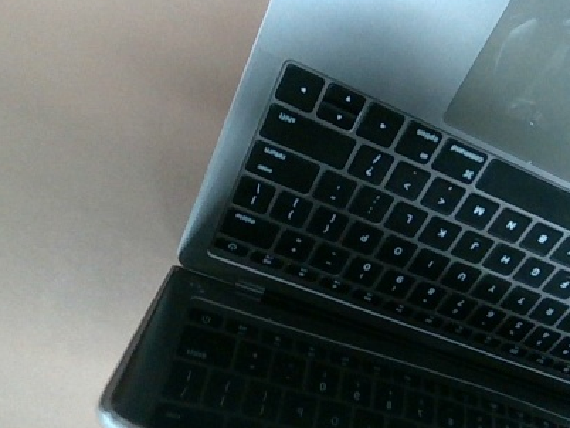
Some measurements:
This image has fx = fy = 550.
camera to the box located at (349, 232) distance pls I'd need a view that shows the box, and this one doesn't.
